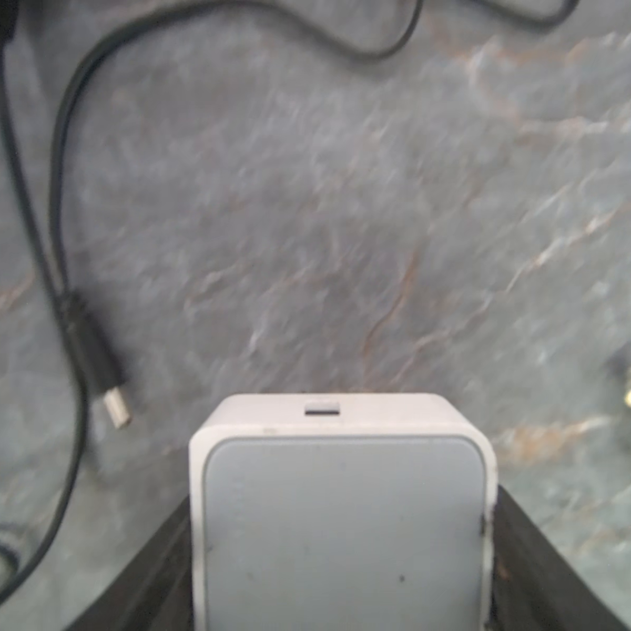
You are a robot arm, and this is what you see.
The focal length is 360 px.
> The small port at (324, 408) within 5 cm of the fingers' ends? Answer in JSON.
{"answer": true}
